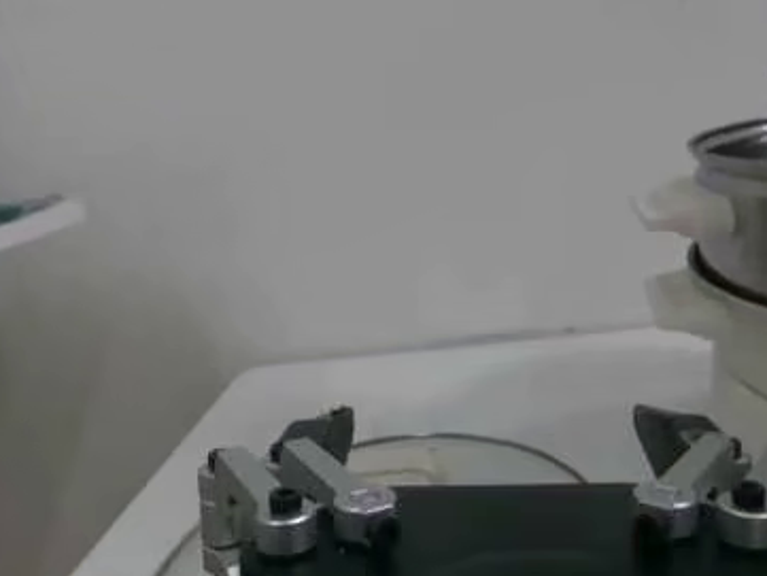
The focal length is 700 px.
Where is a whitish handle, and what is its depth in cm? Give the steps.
Position in the image: (687, 313)
Endpoints: (662, 328), (700, 290)
Size in the image = √((700 − 662)² + (328 − 290)²) = 54 px
True size ≈ 3.1 cm
Distance from the camera = focal length × true size ÷ size in the image = 700 × 3.1 ÷ 54 = 40.2 cm
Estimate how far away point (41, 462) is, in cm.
81.7
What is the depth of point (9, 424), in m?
0.806
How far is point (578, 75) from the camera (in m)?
0.678
